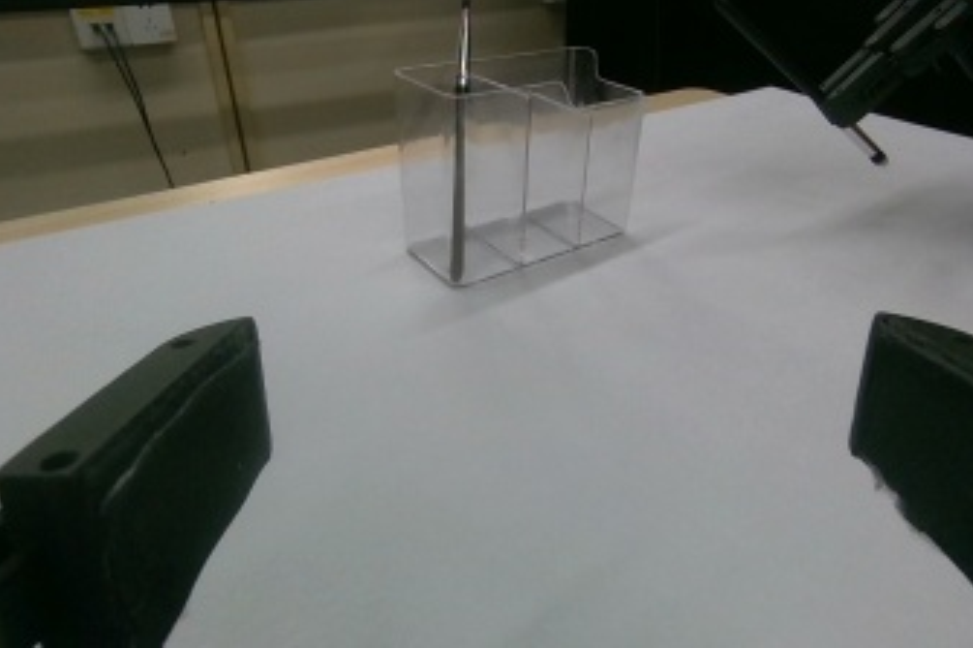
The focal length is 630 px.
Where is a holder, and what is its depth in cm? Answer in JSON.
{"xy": [532, 169], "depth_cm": 31.9}
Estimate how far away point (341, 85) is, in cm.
154.1
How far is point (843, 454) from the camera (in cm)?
24.0
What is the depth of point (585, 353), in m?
0.29
